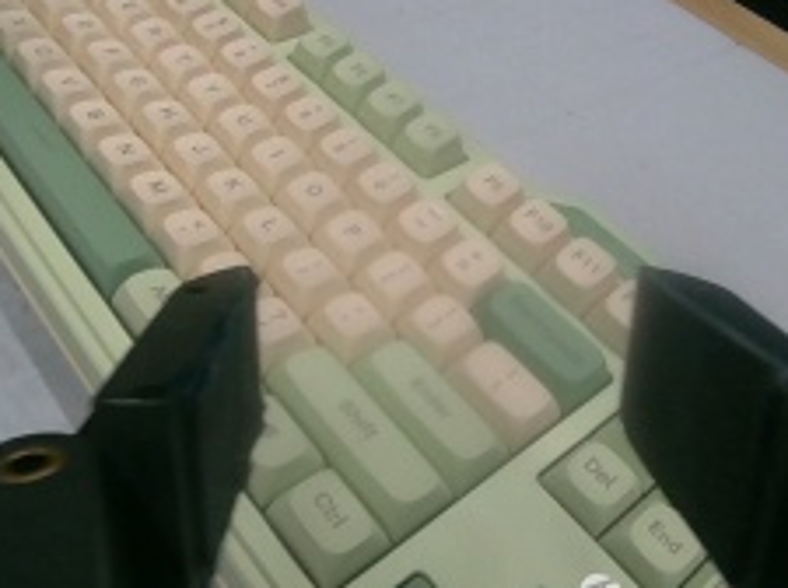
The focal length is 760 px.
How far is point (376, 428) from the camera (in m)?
0.18
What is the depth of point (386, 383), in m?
0.18
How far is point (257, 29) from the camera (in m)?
0.28
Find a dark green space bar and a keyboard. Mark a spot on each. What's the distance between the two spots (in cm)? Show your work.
Dark green space bar: at (113, 253), depth ≈ 19.7 cm
Keyboard: at (471, 579), depth ≈ 16.3 cm
Offset across the image ≈ 11.4 cm
Depth offset = 19.7 - 16.3 = 3.4 cm
Total distance = sqrt(offset across the image^2 + depth offset^2) = sqrt(11.4^2 + 3.4^2) = 11.9 cm
